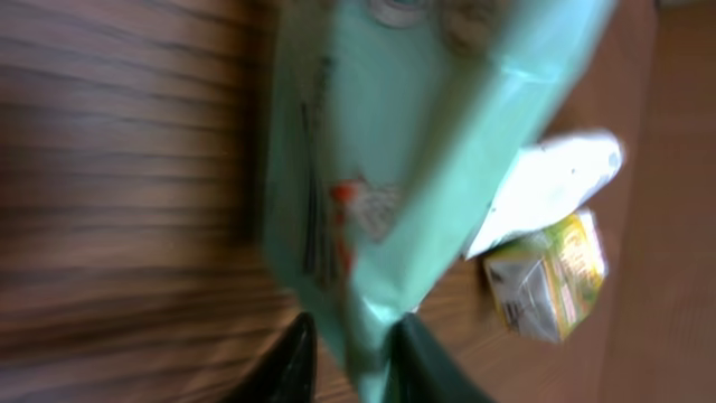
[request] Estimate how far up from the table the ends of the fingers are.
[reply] 5.0 centimetres.
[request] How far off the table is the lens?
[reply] 11.5 centimetres.
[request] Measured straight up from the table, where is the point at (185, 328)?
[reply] 0.0 centimetres.
